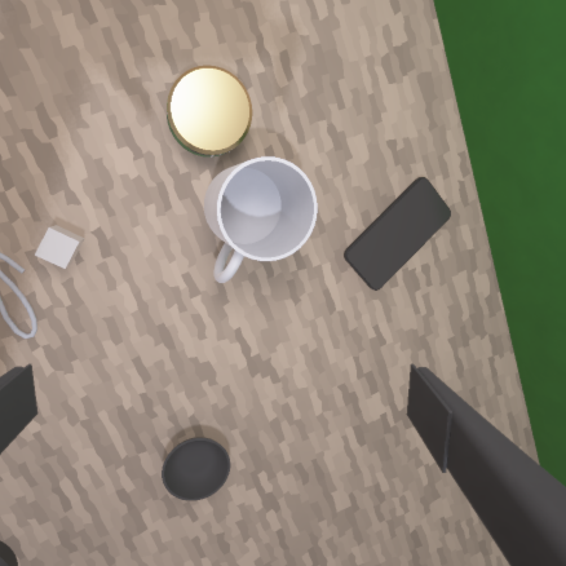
need the TCP aimed at the can near (208,111), camera frame up or down?
Answer: Up.
need the TCP aimed at the mug near (259,212), camera frame up or down?
Answer: Up.
need the TCP aimed at the bowl near (195,469), camera frame up or down?
Answer: Down.
need the TCP aimed at the surface at (275,58), camera frame up or down?
Answer: Up.
Does the phone near (397,233) lie closer than 23 centimetres to the tips of the claw? Reply YES or NO.
Answer: NO.
Lateral offset direction of the surface at (275,58) relative to the TCP: left or right?
Answer: Right.
How much left-right adjustment before the fingers are lined up with the mug near (259,212)?
Answer: Right: 1.0 centimetres.
How big is the sideways gap from the hand to the block near (60,246), and which way?
Answer: Left: 18.2 centimetres.
